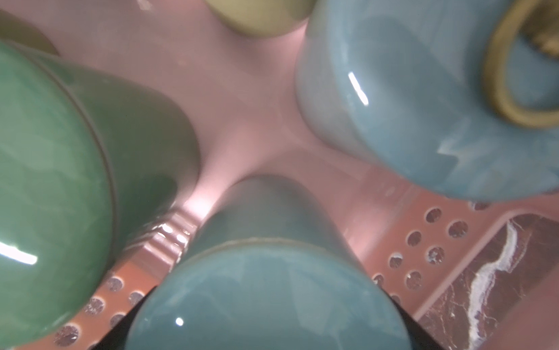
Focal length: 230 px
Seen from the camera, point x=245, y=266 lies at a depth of 5.5 centimetres.
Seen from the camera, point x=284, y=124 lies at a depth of 13.4 centimetres.
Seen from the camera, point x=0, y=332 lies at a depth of 5.3 centimetres.
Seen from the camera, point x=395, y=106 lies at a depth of 4.8 centimetres.
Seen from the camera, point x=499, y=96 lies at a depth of 4.3 centimetres.
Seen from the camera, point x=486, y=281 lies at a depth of 16.4 centimetres.
